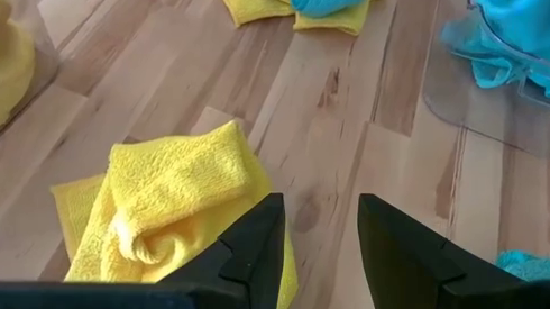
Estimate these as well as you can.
Prompt: From the camera, how far is pixel (211, 263)?
Response: roughly 7 centimeters

Prompt: dist pixel (211, 263) to the yellow towel at (172, 208)?
Response: roughly 15 centimeters

Prompt: Is it the case that pixel (319, 242) lies farther from the camera than the yellow towel at (172, 208)?
Response: yes

Prompt: How far into the scene is pixel (488, 39), counting from the camera?
Response: roughly 28 centimeters

Prompt: Tell me how far into the scene pixel (322, 192) sits, measured from the camera.
Response: roughly 29 centimeters

Prompt: which is deeper pixel (184, 37) or pixel (39, 162)
Response: pixel (184, 37)

Prompt: How far is pixel (134, 88) from where the picture was taken?
Response: roughly 31 centimeters

